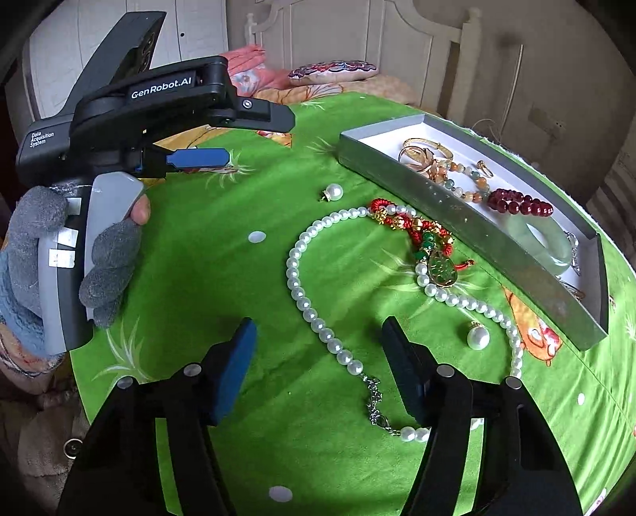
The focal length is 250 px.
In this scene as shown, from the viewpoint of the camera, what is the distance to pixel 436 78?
0.726m

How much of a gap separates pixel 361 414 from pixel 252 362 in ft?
0.195

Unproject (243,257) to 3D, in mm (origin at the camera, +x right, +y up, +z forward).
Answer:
(-50, 3, 156)

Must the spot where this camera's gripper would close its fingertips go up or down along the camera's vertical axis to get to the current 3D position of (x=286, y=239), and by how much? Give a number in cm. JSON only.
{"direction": "up", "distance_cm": 5.2}

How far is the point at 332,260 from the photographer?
15.4 centimetres

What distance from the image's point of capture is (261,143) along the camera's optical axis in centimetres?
25.4

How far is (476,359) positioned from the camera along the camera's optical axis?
111 mm

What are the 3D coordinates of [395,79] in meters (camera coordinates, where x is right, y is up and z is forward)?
(0.325, 0.793, 0.804)

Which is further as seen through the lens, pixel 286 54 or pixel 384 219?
pixel 286 54

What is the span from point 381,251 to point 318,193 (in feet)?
0.245

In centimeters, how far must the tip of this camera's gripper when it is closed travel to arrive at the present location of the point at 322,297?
1.9

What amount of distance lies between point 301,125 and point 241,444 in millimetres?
341

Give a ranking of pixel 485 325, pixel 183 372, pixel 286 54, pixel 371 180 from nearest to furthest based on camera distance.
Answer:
pixel 183 372, pixel 485 325, pixel 371 180, pixel 286 54

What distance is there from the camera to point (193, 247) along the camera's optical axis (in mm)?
161

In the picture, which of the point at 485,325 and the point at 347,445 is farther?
the point at 485,325

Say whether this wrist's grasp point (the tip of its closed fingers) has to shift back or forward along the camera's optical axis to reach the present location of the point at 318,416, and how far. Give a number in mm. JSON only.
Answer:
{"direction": "back", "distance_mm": 31}

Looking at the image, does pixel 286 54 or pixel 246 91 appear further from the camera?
pixel 286 54

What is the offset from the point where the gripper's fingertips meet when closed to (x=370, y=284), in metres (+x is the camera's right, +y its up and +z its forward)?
(0.029, 0.024, 0.014)

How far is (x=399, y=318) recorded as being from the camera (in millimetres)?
129

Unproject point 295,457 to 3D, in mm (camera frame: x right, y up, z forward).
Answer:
(-11, -89, 85)

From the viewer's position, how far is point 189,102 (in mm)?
73

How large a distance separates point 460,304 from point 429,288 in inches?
0.91

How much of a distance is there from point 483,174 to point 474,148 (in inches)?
1.66

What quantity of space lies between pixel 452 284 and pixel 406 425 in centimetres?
8.6

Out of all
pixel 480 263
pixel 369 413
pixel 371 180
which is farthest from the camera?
pixel 371 180

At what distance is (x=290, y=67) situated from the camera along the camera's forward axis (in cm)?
117.6

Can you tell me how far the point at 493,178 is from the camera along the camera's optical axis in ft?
0.750
